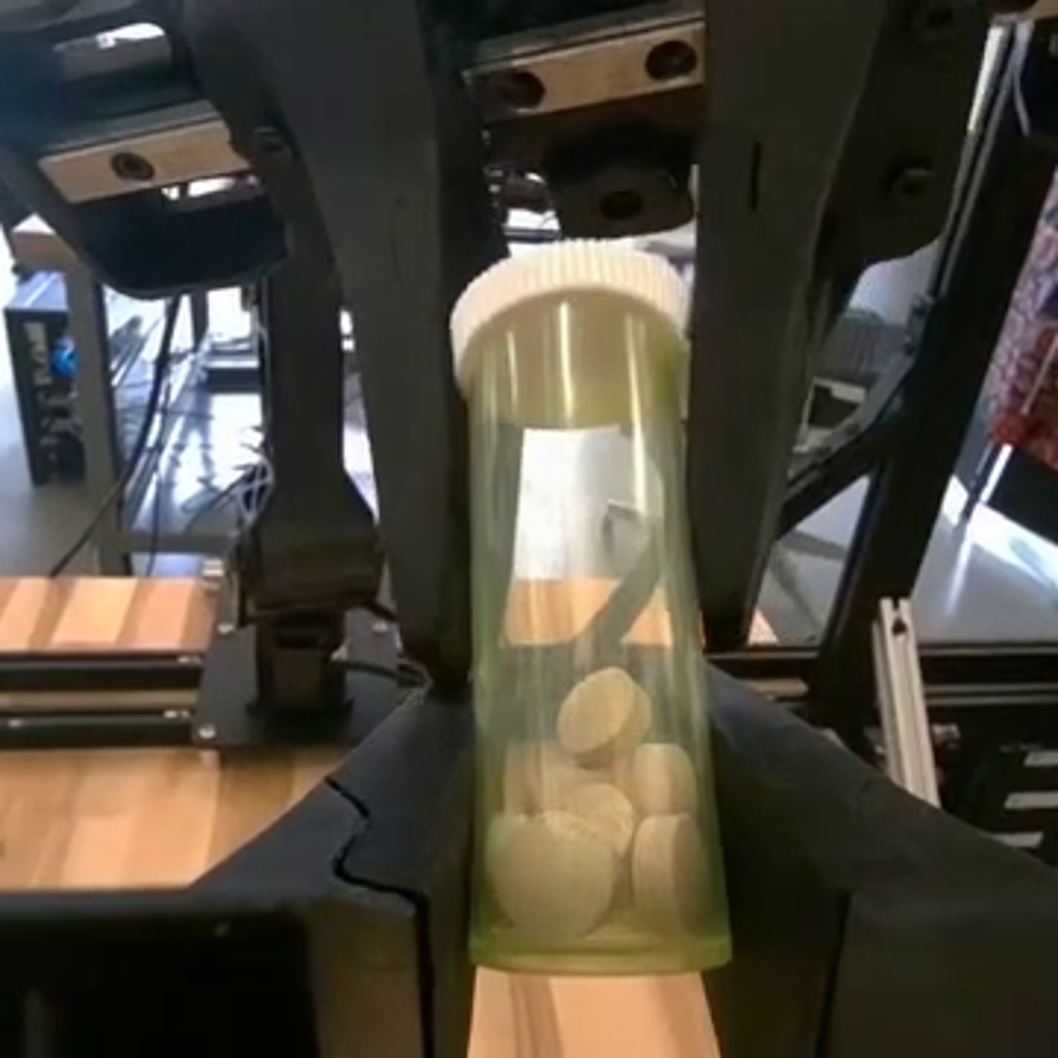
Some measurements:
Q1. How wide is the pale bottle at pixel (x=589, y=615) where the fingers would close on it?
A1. Approximately 2.1 centimetres.

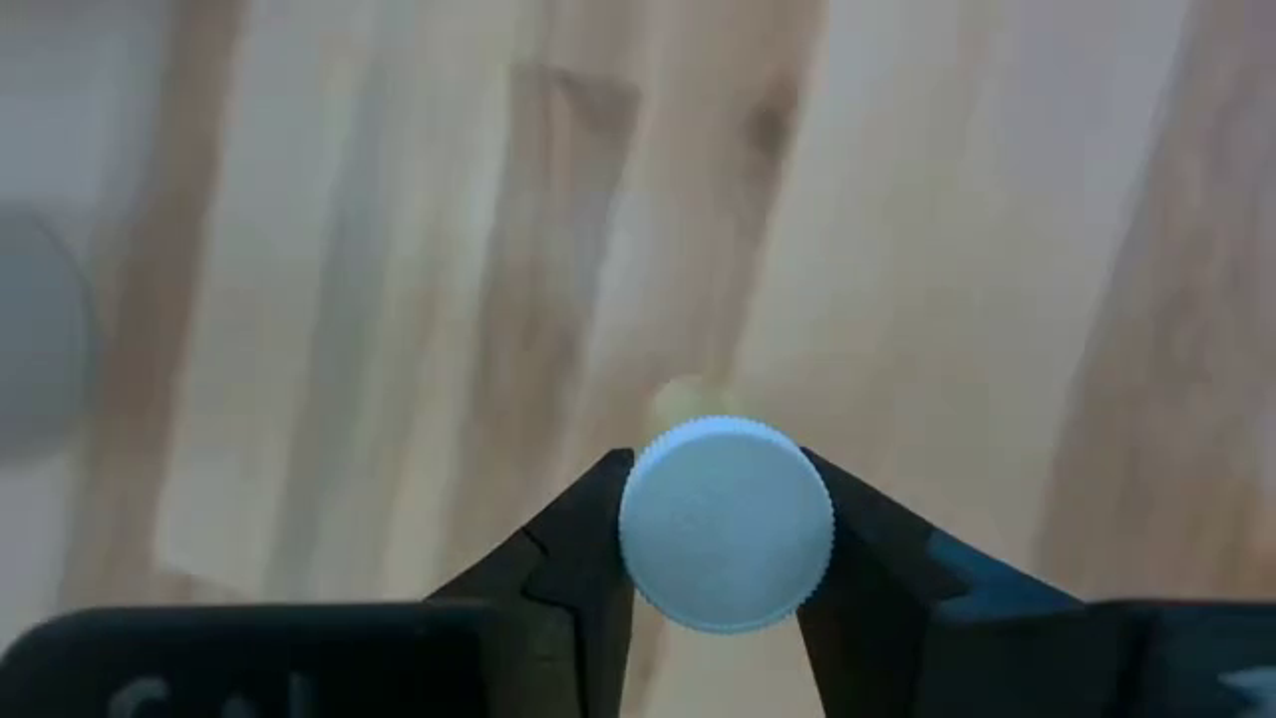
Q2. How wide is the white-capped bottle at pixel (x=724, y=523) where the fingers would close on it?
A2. Approximately 2.7 centimetres.

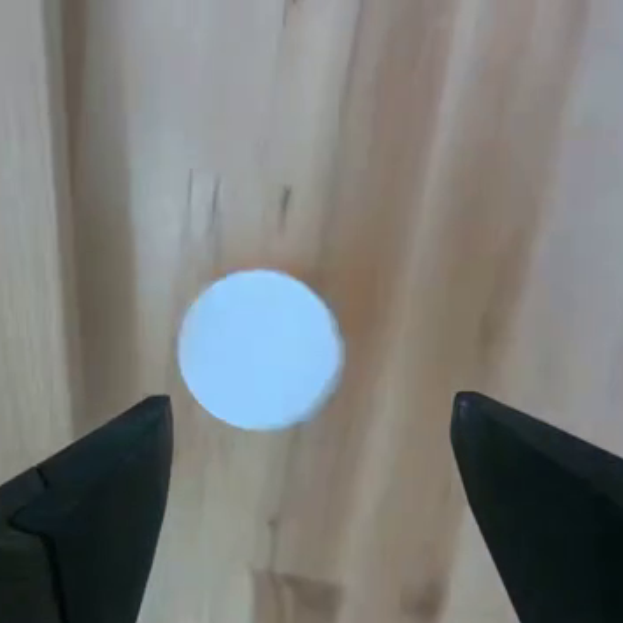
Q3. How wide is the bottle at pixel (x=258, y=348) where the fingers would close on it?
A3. Approximately 4.7 centimetres.

